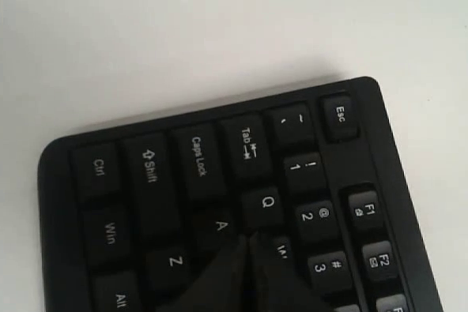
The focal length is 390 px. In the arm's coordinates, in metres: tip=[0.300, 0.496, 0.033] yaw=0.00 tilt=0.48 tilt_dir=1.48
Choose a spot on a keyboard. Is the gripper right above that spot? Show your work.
Keyboard: pixel (142, 199)
Going straight down, the gripper lands at: (239, 268)
Gap right in the picture ≈ -0.037 m
Gap up in the picture ≈ 0.026 m
Picture right, in the arm's axes = (cos(yaw), sin(yaw)) = (cos(0.00), sin(0.00)) = (1.000, 0.000)
Picture up, in the arm's axes = (-sin(yaw), cos(yaw)) = (0.000, 1.000)
Move = gap right · picture right + gap up · picture up = -0.037 · (1.000, 0.000) + 0.026 · (0.000, 1.000) = (-0.037, 0.026) m
Goal = tip + move = (0.300, 0.496) + (-0.037, 0.026) = (0.263, 0.522) m
Length of the move = √((-0.037)² + 0.026²) = 0.045 m
Lined up (within 0.02 m)? 0.045 ≥ 0.02, so no
